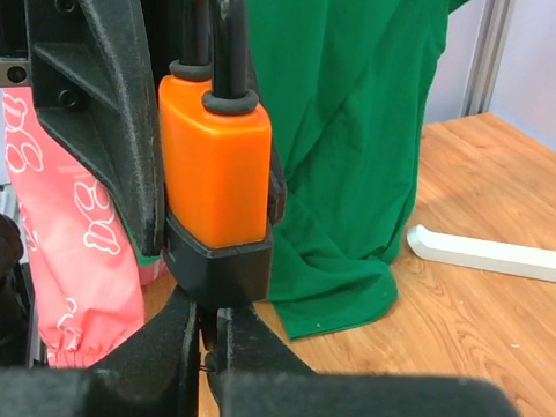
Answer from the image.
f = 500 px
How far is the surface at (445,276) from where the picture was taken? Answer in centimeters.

About 55.7 centimeters.

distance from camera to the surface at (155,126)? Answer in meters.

Looks like 0.113 meters.

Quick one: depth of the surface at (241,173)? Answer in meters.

Roughly 0.096 meters.

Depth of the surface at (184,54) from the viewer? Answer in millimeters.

That's 105 millimeters.

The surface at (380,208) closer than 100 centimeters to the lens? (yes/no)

Yes

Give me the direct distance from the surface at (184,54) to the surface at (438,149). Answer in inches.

Somewhere around 28.5 inches.

